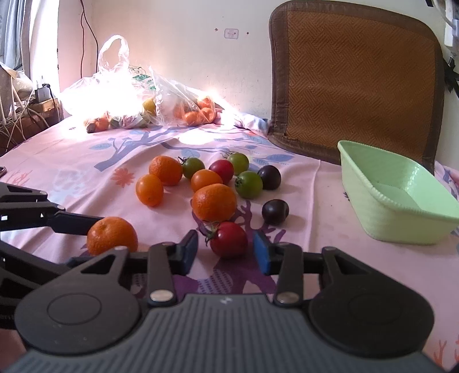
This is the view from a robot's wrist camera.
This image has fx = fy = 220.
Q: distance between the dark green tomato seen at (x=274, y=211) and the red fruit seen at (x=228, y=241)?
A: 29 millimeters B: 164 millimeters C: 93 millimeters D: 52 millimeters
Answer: D
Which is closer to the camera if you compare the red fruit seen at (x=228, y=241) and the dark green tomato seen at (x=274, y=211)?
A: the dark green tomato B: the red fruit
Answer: B
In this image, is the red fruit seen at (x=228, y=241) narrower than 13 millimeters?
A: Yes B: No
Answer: B
